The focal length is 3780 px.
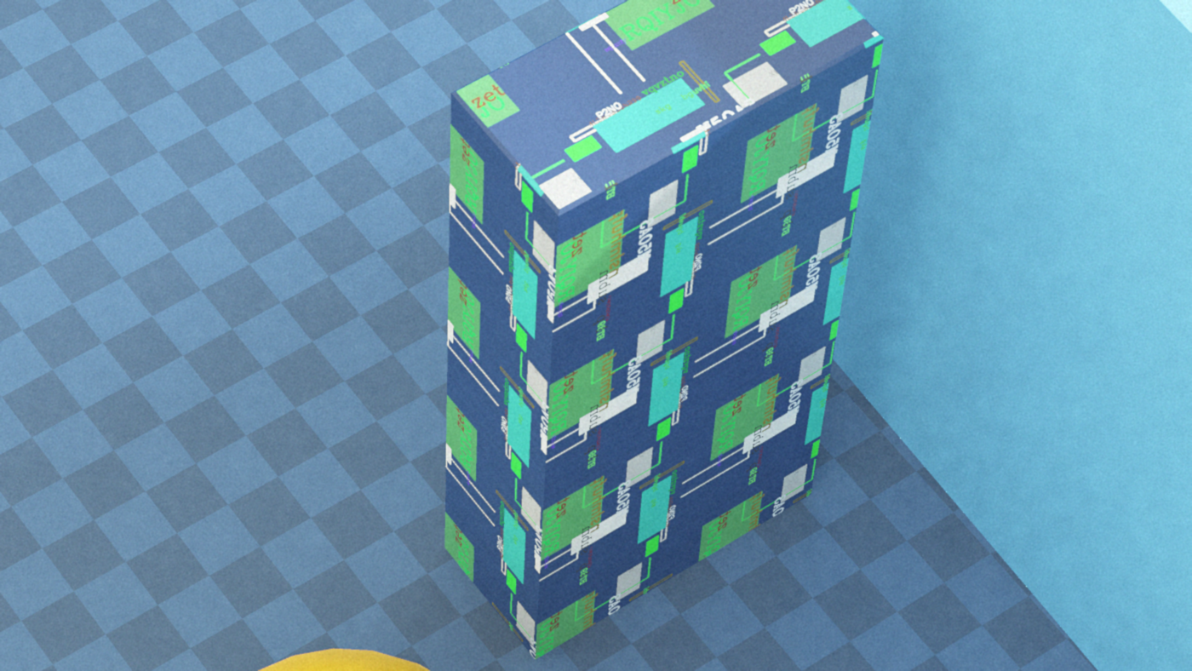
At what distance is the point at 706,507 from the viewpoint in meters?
0.92

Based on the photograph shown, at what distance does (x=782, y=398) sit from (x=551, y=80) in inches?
5.44

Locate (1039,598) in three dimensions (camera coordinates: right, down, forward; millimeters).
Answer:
(109, 65, 934)

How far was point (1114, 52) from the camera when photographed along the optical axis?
78.4 cm

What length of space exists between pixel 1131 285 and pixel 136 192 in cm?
29.6

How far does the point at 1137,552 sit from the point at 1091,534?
19 millimetres

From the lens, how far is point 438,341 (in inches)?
38.31

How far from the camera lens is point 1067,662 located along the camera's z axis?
925mm

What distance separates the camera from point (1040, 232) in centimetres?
84.7

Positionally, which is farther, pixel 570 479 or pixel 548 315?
pixel 570 479

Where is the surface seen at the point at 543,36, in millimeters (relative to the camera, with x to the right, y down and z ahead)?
(-14, -82, 1033)

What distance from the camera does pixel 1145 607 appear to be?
2.910 ft

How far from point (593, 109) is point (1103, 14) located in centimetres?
10.7

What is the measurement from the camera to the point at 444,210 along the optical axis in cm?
99.7

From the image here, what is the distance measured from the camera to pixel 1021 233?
0.85 metres

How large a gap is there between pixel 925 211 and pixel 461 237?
0.414 feet

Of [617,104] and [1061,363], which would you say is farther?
[1061,363]

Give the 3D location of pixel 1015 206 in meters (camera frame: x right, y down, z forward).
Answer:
(0.094, -0.029, 0.852)

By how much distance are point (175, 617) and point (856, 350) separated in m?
0.18

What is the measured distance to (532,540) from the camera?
87.9 centimetres

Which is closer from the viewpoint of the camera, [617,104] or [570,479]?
[617,104]
